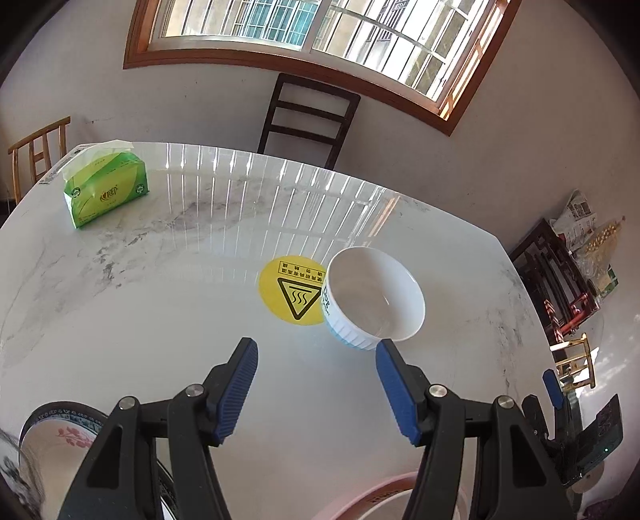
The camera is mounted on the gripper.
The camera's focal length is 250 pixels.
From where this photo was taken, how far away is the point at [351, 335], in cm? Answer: ~21.6 cm.
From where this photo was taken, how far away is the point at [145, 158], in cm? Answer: ~35.6 cm.
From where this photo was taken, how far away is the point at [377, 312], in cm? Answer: ~29.4 cm.
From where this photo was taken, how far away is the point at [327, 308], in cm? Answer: ~23.0 cm.
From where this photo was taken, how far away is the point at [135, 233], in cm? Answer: ~25.7 cm.
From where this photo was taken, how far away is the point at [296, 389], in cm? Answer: ~21.6 cm.
